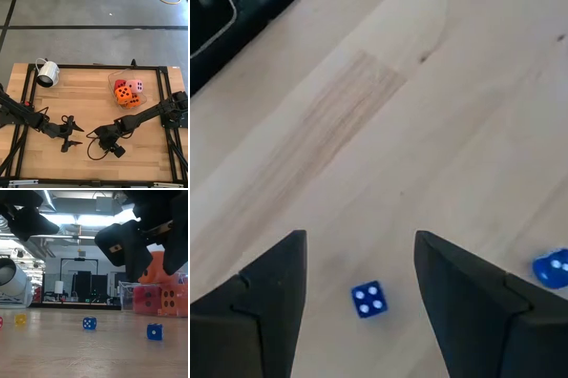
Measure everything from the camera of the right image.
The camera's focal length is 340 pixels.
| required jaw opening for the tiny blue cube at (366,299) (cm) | 1.4 |
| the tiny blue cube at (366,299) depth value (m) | 0.148 |
